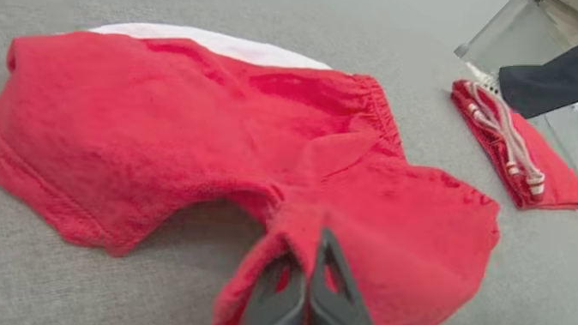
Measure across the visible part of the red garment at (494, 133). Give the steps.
Physical span ≈ 19.0 cm
Edge pixels: (453, 88), (562, 207)
Span in pixels = sqrt((562 - 453)^2 + (207 - 88)^2) = 161 px
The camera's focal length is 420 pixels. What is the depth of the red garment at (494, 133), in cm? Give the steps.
Distance from the camera = focal length * physical span / span in pixels = 420 * 19.0 / 161 = 49.6 cm
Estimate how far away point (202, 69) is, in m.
0.264
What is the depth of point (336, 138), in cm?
28.5
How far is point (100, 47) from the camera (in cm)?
19.9
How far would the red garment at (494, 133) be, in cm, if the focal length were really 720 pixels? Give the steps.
Distance from the camera = focal length * physical span / span in pixels = 720 * 19.0 / 161 = 85.0 cm
